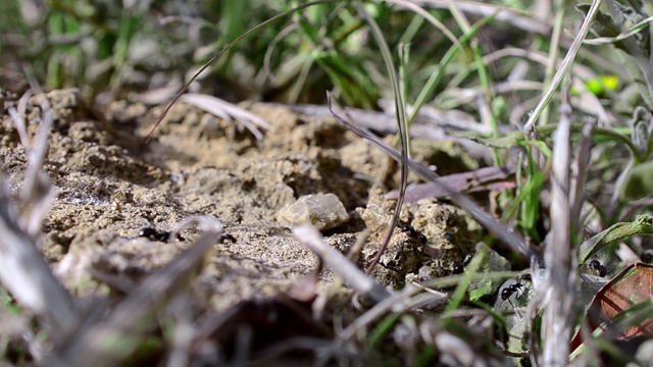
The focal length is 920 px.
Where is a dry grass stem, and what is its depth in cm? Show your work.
Position in the image: (341, 264)
Edge pixels: (295, 227), (384, 299)
Span in pixels = √((384 − 295)² + (299 − 227)²) = 114 px
Physical span ≈ 1.9 cm
Distance = focal length × physical span ÷ span in pixels = 920 × 1.9 ÷ 114 = 15.3 cm
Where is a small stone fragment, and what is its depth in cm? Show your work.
Position in the image: (314, 212)
Edge pixels: (277, 216), (346, 210)
Span in pixels = √((346 − 277)² + (216 − 210)²) = 69 px
Physical span ≈ 1.5 cm
Distance = focal length × physical span ÷ span in pixels = 920 × 1.5 ÷ 69 = 20.0 cm
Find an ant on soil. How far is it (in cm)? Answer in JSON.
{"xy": [514, 289], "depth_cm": 19.0}
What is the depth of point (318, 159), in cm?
22.9
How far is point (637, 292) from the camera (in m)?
0.17
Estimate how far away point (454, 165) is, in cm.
24.0
